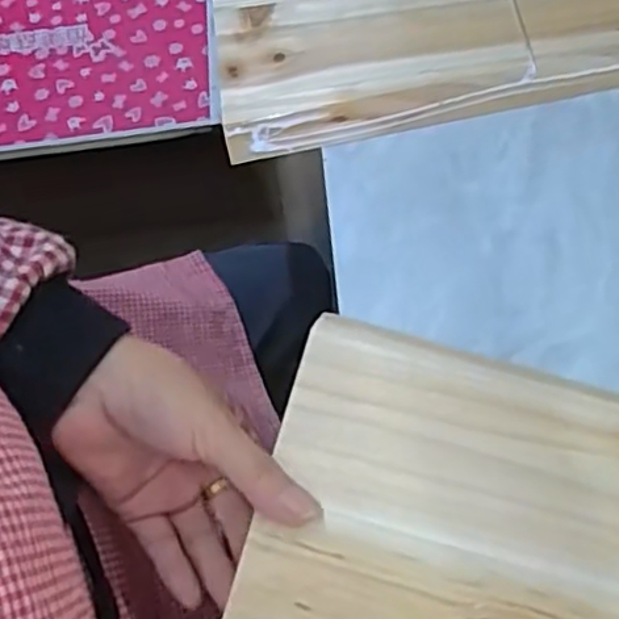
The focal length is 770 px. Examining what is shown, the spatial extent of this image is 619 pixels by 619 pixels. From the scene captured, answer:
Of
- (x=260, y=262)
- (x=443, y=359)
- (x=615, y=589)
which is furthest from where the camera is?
(x=260, y=262)

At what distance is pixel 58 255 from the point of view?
37.1cm

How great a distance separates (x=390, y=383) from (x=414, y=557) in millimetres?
84

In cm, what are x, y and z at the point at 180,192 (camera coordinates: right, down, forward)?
(-21.3, -19.6, 129.7)

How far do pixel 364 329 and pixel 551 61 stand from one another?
8.61 inches

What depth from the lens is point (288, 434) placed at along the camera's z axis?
1.302ft

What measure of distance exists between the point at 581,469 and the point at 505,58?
0.856ft

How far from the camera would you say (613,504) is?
0.37 meters

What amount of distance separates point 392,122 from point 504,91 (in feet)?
0.25

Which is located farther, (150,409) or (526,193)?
(526,193)

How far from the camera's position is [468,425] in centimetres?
39.1

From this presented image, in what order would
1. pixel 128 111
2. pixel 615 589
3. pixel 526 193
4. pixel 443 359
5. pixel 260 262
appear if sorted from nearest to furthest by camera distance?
1. pixel 615 589
2. pixel 443 359
3. pixel 526 193
4. pixel 260 262
5. pixel 128 111

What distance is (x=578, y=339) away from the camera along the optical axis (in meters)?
0.42

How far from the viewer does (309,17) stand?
0.51 metres

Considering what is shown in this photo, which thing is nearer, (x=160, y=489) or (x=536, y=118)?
(x=160, y=489)

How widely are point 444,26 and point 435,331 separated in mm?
210

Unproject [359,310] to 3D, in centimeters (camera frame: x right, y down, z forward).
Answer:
(2.9, 0.1, 44.2)

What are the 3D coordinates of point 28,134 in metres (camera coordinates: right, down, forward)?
(-0.310, -0.194, 0.870)

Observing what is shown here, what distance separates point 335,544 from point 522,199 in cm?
22.4

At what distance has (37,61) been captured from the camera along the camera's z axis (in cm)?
91.2

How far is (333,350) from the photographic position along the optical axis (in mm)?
414

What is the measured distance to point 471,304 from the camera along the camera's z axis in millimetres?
434

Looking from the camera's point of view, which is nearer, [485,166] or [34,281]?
[34,281]
